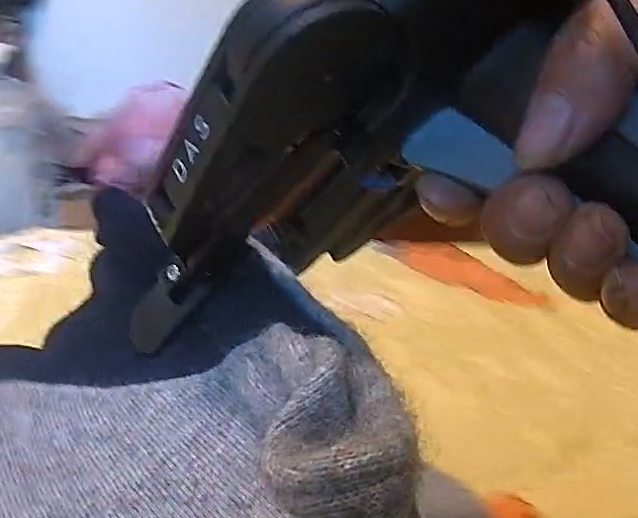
the point at (615, 200) distance to camera - 153 mm.
distance from camera to the point at (602, 479) - 368 mm.
the point at (531, 403) depth value - 449 mm.
